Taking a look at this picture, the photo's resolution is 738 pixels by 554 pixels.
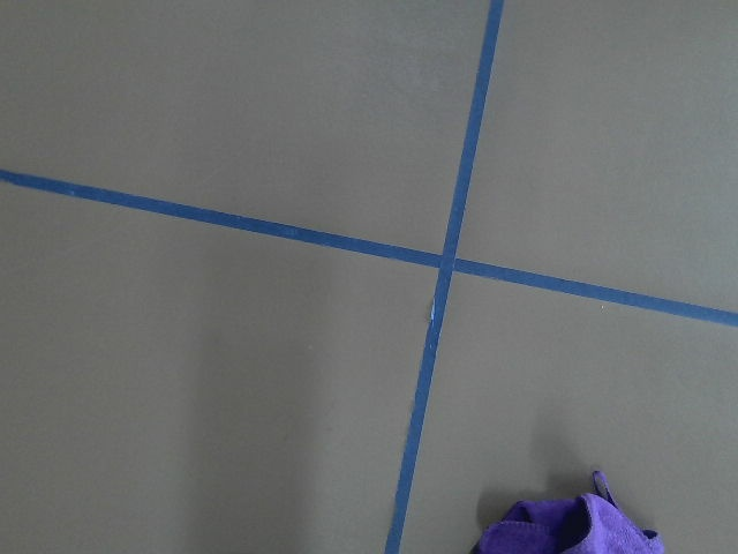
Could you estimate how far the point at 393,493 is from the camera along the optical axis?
1.288ft

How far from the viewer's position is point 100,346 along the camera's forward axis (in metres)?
0.396

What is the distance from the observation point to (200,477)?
392 millimetres

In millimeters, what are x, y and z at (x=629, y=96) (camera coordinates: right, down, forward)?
(198, -137, 407)

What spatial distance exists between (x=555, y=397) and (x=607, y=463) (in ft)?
0.203

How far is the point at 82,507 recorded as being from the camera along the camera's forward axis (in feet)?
1.280

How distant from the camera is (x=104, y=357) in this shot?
39.6 centimetres

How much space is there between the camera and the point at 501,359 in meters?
0.398

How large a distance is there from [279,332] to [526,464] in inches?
8.16

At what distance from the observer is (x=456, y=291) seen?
40.0 cm

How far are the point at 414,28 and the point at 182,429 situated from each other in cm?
34.9

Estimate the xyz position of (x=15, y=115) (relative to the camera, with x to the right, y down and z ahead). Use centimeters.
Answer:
(-27.1, -12.1, 40.5)

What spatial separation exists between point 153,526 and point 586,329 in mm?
351

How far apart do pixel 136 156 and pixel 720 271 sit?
45.0 cm

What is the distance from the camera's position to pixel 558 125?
0.406 meters

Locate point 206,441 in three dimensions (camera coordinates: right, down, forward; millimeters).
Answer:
(-121, 123, 393)

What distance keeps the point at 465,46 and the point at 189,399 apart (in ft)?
1.108

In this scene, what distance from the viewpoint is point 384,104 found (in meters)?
0.406
